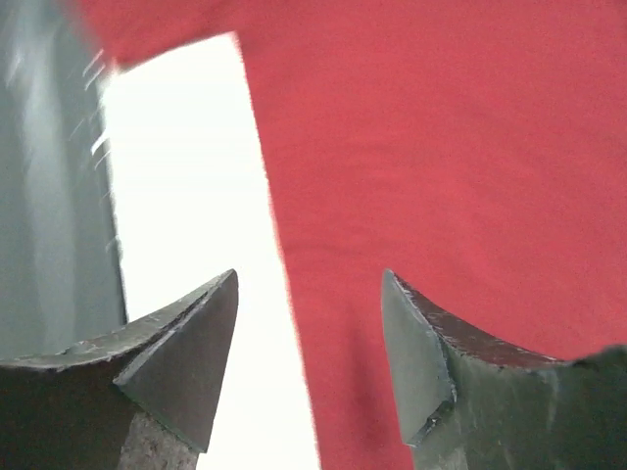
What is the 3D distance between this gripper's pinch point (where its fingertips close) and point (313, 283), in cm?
12.5

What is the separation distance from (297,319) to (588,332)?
0.194 meters

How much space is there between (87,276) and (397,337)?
0.880ft

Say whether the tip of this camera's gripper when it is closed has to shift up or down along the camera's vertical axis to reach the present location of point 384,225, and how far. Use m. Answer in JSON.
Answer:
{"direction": "up", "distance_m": 0.023}

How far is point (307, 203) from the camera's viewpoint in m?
0.275

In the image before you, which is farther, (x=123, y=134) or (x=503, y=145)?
(x=123, y=134)

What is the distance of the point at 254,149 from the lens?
28.1cm

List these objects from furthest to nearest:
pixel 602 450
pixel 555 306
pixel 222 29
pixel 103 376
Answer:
pixel 222 29, pixel 555 306, pixel 103 376, pixel 602 450

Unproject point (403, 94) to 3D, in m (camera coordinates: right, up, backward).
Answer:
(0.057, 0.097, -0.269)

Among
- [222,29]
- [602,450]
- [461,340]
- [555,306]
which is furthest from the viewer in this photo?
[222,29]

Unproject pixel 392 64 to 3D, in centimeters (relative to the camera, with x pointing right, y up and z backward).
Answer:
(5.0, 11.9, -27.0)

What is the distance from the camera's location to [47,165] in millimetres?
298

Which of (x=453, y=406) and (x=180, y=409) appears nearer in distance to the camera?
(x=453, y=406)

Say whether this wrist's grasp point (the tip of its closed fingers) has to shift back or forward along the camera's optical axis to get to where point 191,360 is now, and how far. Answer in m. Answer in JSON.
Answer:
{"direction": "back", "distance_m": 0.051}

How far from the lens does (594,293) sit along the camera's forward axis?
250 millimetres

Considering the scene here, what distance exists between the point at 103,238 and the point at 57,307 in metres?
0.066

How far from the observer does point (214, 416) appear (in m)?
0.119

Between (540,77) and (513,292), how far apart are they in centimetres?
14.6

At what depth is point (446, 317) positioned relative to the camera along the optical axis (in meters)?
0.098

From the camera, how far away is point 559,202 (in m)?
0.254

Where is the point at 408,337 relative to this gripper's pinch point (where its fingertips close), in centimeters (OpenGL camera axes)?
(2.8, -0.9, 4.7)

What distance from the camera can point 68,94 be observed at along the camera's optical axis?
29.9 centimetres

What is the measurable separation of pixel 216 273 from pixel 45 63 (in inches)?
8.55

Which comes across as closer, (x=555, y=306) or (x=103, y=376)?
(x=103, y=376)

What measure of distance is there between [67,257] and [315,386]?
0.214 m

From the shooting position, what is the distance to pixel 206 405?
111 millimetres

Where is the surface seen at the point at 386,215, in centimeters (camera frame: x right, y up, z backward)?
(4.5, 1.2, -26.8)
